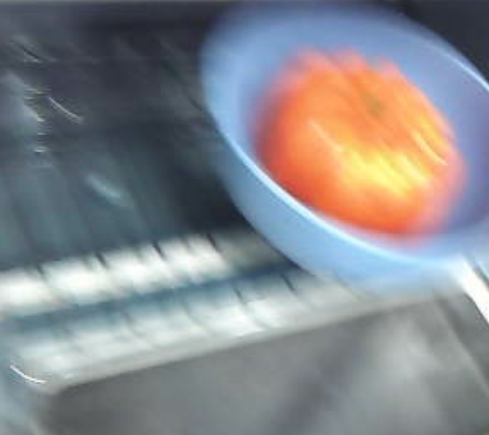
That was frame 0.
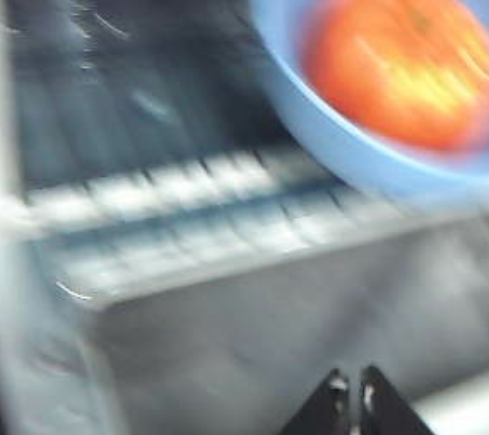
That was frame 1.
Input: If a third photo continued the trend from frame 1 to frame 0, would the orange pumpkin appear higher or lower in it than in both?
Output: lower
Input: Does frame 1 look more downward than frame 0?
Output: yes
